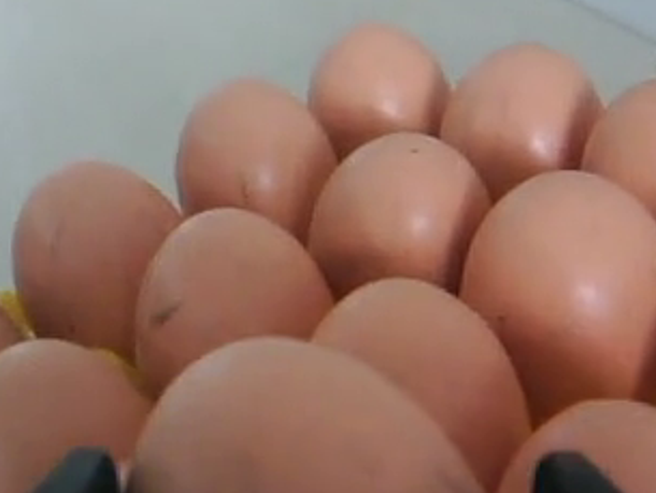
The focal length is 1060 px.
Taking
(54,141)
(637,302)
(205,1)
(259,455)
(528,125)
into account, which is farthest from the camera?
(205,1)

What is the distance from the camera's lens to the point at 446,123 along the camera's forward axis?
0.877 ft

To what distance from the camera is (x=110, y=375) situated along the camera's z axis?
0.636 feet

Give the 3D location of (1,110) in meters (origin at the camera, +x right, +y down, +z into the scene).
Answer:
(-0.148, -0.062, 0.483)

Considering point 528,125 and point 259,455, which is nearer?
point 259,455

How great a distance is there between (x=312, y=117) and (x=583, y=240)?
10.5cm

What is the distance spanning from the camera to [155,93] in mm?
469

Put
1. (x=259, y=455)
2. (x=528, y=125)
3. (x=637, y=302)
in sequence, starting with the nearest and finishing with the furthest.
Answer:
(x=259, y=455) < (x=637, y=302) < (x=528, y=125)

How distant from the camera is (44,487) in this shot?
0.348ft

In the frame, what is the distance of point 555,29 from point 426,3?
0.247 ft

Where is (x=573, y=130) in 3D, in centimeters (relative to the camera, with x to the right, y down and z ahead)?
(5.7, -2.7, 24.8)

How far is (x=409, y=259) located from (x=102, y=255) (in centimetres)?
7.2

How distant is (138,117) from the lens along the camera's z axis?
1.479ft

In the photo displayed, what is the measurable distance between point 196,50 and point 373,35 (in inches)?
8.81

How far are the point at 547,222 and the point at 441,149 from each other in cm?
4.1

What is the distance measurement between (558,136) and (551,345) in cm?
7.0

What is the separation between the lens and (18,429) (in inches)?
7.07

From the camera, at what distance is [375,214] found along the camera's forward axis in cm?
22.5

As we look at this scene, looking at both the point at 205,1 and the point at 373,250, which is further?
the point at 205,1

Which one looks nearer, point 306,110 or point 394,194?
point 394,194

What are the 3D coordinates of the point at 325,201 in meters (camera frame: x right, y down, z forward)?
(0.000, -0.010, 0.238)

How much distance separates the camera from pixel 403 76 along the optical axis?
11.26 inches

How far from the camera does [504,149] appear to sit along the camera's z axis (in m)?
0.248
